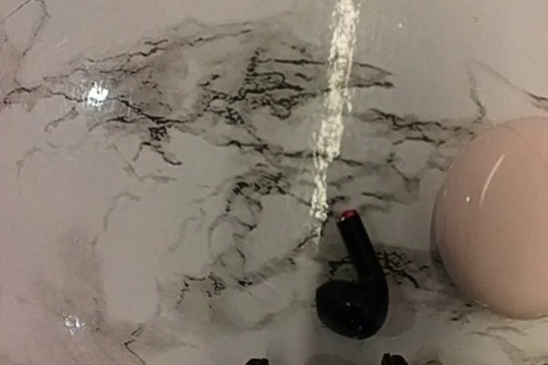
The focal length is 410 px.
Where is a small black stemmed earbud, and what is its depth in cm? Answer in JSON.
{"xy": [354, 288], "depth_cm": 9.9}
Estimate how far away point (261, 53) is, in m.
0.109
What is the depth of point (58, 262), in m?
0.112
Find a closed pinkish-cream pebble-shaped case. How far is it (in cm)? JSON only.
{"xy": [529, 217], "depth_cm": 8.3}
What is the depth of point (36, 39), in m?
0.117
